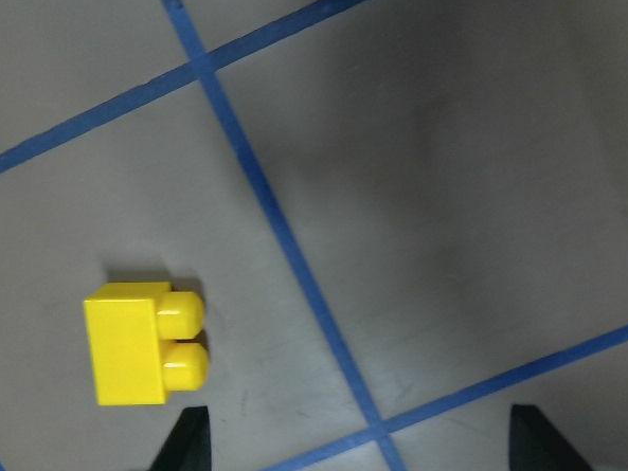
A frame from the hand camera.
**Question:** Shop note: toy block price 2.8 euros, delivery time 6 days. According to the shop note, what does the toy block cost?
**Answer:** 2.8 euros

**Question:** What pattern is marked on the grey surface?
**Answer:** It is marked with straight blue lines that cross to form a grid.

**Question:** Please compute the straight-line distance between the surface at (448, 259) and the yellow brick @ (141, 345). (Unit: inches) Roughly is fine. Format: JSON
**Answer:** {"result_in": 7}

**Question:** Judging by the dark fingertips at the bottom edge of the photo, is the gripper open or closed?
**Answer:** The gripper is open, with a wide gap between its fingertips.

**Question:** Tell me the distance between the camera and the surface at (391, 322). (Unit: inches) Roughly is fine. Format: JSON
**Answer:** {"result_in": 11}

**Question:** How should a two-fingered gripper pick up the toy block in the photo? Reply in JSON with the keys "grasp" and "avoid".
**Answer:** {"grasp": "close the fingers gently on two opposite flat sides of the block's body", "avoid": "gripping only the rounded studs, which could slip"}

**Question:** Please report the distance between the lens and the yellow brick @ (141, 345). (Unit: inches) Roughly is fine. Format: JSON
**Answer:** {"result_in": 10}

